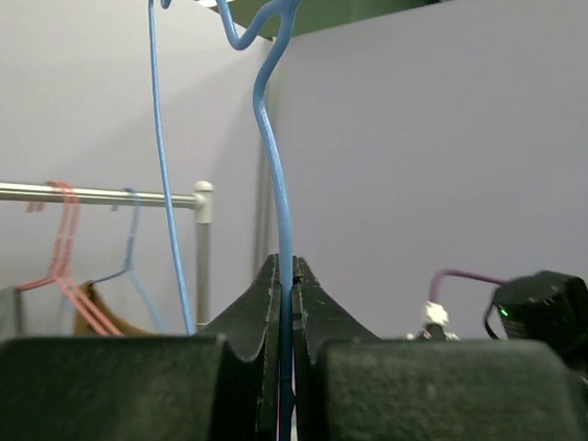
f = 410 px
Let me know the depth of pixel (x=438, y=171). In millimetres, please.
About 837mm
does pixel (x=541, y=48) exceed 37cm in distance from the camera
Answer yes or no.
Yes
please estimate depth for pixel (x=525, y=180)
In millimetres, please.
About 748mm
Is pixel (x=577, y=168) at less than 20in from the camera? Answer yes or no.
No
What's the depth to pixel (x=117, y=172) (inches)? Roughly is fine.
About 29in
